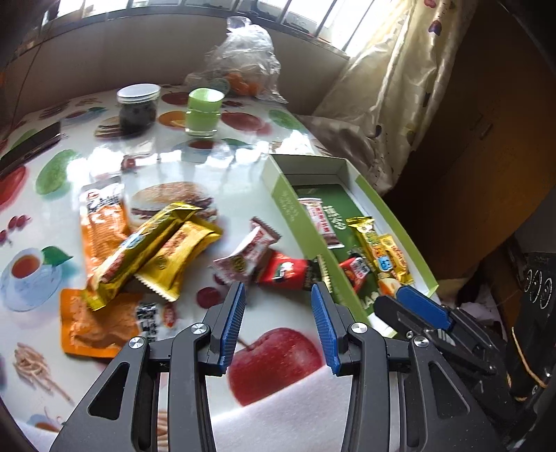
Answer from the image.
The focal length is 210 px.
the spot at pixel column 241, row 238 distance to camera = 21cm.
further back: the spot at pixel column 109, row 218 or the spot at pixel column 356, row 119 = The spot at pixel column 356, row 119.
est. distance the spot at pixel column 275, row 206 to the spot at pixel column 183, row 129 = 20cm.
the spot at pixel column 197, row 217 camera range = 19cm.
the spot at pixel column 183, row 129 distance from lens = 28cm.
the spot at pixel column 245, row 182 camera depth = 26cm.
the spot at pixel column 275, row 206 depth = 25cm.
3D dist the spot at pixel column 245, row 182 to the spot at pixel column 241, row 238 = 8cm.
